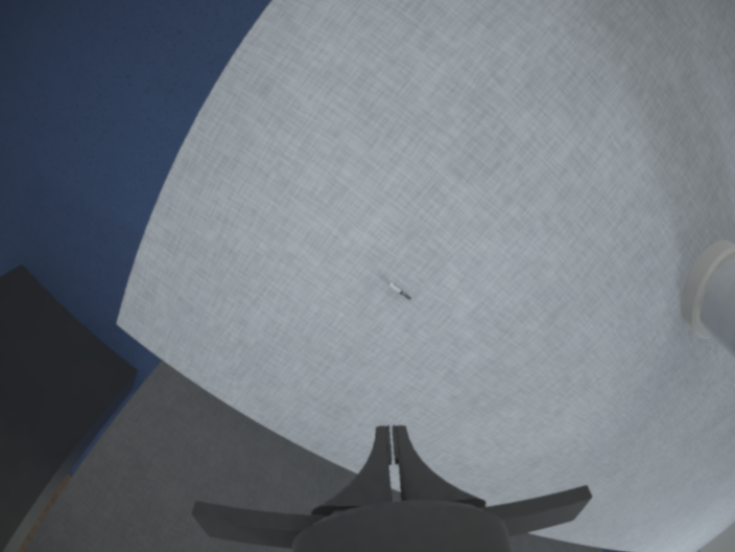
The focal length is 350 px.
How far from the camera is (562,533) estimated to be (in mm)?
380

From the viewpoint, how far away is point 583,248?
21.2 cm

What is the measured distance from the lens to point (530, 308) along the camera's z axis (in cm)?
23.3

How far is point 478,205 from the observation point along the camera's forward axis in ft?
0.680

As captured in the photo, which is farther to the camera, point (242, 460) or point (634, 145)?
point (242, 460)

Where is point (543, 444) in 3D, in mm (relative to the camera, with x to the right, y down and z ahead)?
(172, 166, 290)

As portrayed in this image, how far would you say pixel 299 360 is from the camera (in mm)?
262

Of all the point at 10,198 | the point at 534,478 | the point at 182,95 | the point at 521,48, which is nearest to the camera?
the point at 521,48

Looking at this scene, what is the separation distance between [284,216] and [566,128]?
0.188 m

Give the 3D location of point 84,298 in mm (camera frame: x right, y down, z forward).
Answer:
(-1082, 86, 1045)

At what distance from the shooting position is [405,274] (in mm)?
228

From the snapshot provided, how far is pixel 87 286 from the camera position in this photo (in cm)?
102.3

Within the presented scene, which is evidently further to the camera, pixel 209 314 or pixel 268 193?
pixel 209 314

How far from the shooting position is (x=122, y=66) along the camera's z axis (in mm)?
723

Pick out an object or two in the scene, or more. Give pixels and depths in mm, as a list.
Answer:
- bolt [399, 291]: 229 mm

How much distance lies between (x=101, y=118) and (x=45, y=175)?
37.6cm

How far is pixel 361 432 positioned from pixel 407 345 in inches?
4.00

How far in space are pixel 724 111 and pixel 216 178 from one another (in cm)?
39.2
